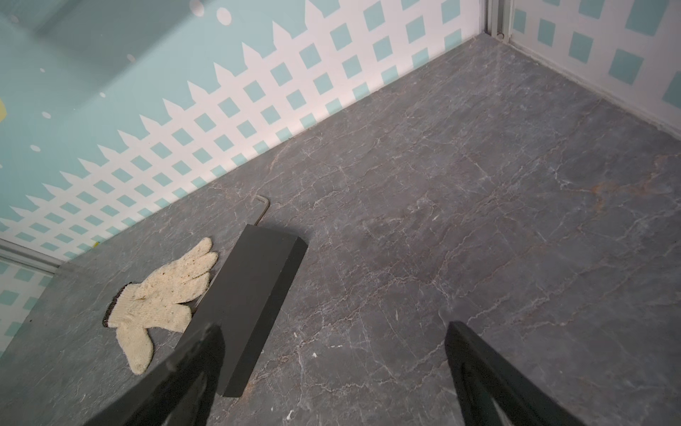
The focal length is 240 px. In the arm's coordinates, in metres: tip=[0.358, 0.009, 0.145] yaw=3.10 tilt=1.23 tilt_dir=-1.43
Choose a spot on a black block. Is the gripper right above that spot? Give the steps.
Black block: pixel (244, 296)
Spot straight below the gripper: (407, 382)
Gap right in the image ~ -0.157 m
Gap up in the image ~ 0.080 m
Image right, in the arm's axes = (cos(yaw), sin(yaw)) = (cos(3.10), sin(3.10)) = (-0.999, 0.042)
Image up, in the arm's axes = (-sin(yaw), cos(yaw)) = (-0.042, -0.999)
Move = gap right * image right + gap up * image up = -0.157 * (-0.999, 0.042) + 0.080 * (-0.042, -0.999) = (0.153, -0.087) m
Goal = tip + move = (0.358, 0.009) + (0.153, -0.087) = (0.511, -0.078) m
Distance to move = sqrt(0.153**2 + (-0.087)**2) = 0.176 m
Lined up (within 0.02 m)? 0.176 >= 0.02, so no
